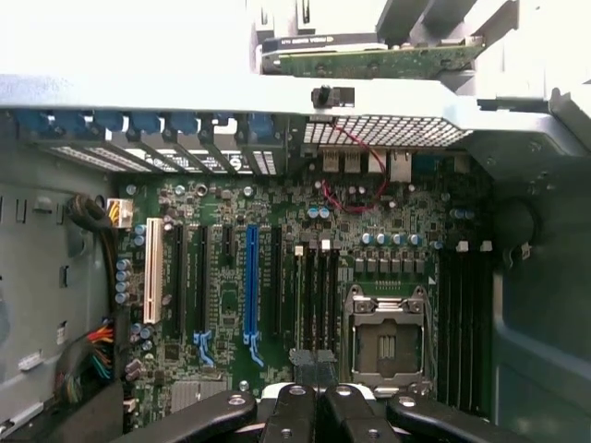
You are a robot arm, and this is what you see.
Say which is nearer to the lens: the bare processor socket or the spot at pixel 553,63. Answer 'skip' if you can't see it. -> the spot at pixel 553,63
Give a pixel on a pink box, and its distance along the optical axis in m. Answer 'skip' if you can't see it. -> skip
